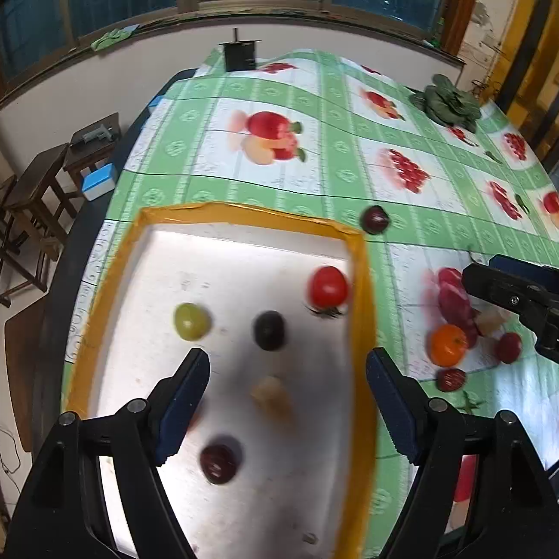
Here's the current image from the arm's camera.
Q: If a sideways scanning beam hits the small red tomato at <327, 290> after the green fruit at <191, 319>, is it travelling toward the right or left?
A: Right
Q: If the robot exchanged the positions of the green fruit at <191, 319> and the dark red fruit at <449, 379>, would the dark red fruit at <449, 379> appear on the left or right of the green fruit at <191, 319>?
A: Left
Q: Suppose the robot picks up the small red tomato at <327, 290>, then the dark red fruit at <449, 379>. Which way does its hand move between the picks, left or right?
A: Right
